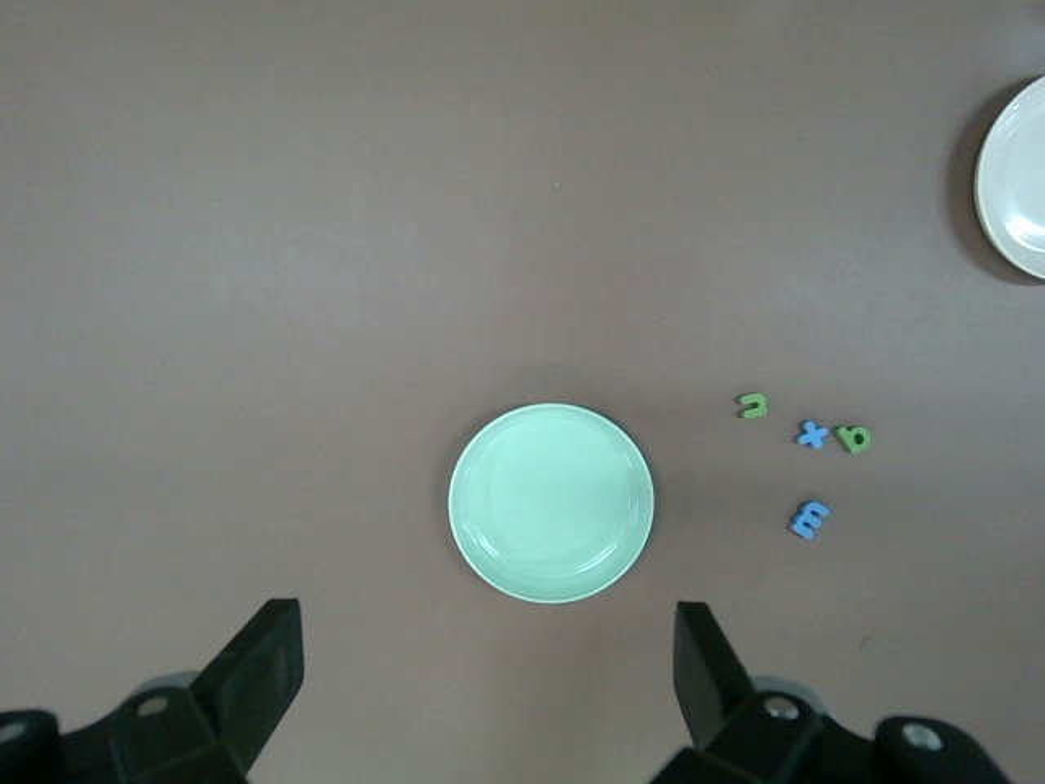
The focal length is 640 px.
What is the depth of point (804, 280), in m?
0.618
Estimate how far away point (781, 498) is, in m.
0.643
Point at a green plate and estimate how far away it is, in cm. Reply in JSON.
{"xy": [549, 485], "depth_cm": 63.3}
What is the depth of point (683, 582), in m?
0.651
